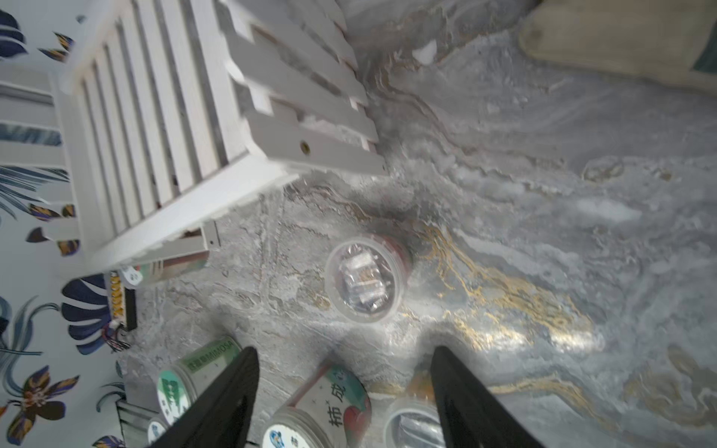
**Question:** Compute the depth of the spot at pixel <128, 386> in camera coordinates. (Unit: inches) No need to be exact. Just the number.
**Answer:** 23

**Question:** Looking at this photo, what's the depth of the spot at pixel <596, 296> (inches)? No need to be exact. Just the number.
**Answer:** 7

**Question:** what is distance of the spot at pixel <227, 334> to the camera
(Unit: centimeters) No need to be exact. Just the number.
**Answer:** 40

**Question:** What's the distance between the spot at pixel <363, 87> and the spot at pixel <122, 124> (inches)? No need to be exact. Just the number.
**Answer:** 9

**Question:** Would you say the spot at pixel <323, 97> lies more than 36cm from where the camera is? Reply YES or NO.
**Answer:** NO

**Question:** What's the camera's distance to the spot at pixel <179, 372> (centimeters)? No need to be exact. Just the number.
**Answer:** 32

